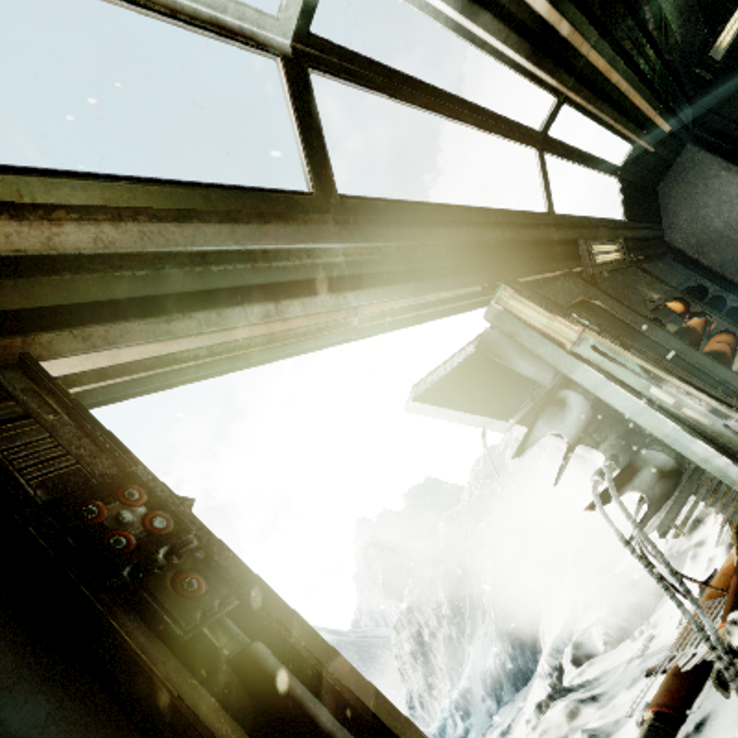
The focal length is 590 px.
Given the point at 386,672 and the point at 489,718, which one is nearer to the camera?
the point at 489,718

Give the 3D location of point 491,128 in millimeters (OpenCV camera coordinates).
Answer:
(936, -1811, 4842)

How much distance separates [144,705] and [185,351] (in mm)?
1283

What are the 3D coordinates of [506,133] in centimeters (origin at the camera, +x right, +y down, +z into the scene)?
(111, -187, 511)

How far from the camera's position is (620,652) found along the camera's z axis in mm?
7258

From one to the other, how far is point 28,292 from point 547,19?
14.1 feet

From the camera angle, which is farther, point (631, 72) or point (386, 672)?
point (386, 672)

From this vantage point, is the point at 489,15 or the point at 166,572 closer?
the point at 166,572

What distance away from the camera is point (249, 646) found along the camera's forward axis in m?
1.03

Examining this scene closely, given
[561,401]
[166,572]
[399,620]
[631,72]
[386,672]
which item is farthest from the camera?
[386,672]

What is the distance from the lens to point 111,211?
6.32 feet

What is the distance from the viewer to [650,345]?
5.03 metres

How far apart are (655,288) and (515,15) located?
186 inches

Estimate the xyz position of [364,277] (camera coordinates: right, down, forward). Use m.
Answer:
(-0.03, -0.44, 3.04)

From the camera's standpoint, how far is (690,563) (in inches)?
283

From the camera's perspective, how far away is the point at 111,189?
6.37ft

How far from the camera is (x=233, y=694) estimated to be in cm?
97

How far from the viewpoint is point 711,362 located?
204 inches

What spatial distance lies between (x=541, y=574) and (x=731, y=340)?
35.1 feet

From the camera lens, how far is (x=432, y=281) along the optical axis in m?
3.64

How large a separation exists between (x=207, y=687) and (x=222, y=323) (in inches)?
57.0

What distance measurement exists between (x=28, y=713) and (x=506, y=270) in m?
4.28

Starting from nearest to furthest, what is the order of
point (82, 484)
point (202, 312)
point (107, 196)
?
point (82, 484), point (107, 196), point (202, 312)
